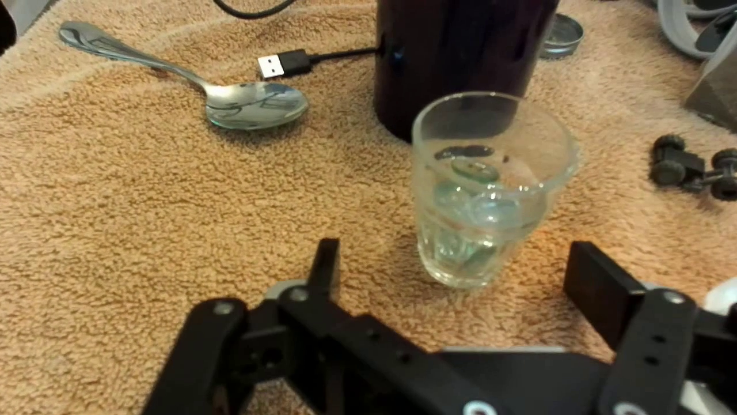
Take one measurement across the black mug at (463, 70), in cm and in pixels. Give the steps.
Real size: about 7.4 cm
Edge pixels: (376, 70), (532, 70)
Apparent size = 532 - 376 = 156 px
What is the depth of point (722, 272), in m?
0.176
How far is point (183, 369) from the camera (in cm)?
8.7
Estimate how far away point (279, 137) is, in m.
0.216
